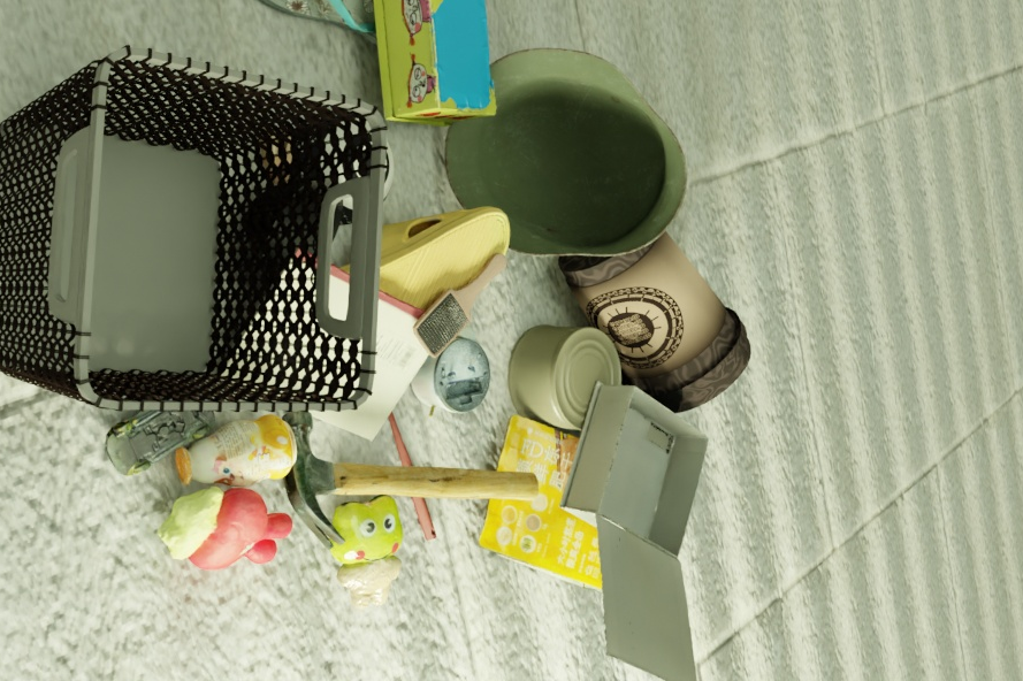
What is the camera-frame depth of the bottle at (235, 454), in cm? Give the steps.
Opposite edges: (176, 469), (295, 440)
Actual size across the line of sight ≈ 11.5 cm
Apparent size = √((295 − 176)² + (469 − 440)²) = 122 px
Focal length ≈ 1060 px
Distance = focal length × actual size ÷ apparent size = 1060 × 11.5 ÷ 122 = 99.9 cm
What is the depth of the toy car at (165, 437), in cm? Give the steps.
Opposite edges: (114, 468), (210, 412)
Actual size across the line of sight ≈ 10.1 cm
Apparent size = √((210 − 114)² + (468 − 412)²) = 111 px
Distance = focal length × actual size ÷ apparent size = 1060 × 10.1 ÷ 111 = 96.5 cm
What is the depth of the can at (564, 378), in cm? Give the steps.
Opposite edges: (507, 378), (621, 378)
Actual size across the line of sight ≈ 13.9 cm
Apparent size = 621 − 507 = 114 px
Distance = focal length × actual size ÷ apparent size = 1060 × 13.9 ÷ 114 = 129.2 cm
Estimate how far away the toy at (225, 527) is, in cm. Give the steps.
Opposite edges: (158, 530), (292, 529)
Actual size across the line of sight ≈ 12.5 cm
Apparent size = √((292 − 158)² + (530 − 529)²) = 134 px
Distance = focal length × actual size ÷ apparent size = 1060 × 12.5 ÷ 134 = 98.9 cm
